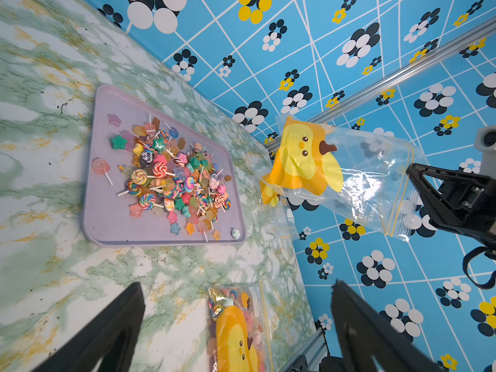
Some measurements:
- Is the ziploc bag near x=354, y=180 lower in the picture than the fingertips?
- Nope
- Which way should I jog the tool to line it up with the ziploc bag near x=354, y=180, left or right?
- Right
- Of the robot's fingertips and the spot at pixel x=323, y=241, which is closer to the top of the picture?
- The spot at pixel x=323, y=241
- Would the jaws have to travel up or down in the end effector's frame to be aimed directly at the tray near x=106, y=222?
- Down
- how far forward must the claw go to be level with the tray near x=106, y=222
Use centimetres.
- 17.5 centimetres
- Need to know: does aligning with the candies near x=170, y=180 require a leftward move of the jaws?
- Yep
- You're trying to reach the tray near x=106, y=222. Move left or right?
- Left
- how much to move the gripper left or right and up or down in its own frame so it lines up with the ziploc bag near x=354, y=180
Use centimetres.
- 16.8 centimetres right, 5.0 centimetres down
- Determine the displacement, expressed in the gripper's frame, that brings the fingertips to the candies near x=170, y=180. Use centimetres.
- 11.2 centimetres left, 8.8 centimetres down, 26.5 centimetres forward
